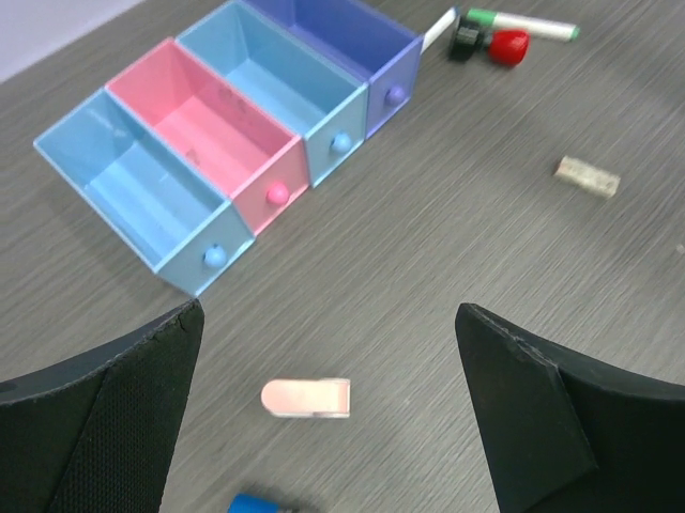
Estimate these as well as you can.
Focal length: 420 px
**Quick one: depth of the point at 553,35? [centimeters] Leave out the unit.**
46.3

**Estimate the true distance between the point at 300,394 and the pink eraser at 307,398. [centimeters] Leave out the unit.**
0.6

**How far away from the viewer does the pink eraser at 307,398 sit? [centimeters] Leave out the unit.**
30.1

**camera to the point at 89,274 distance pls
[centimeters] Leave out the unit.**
36.9

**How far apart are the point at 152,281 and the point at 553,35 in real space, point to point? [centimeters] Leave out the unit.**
49.2

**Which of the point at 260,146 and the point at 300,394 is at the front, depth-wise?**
point at 300,394

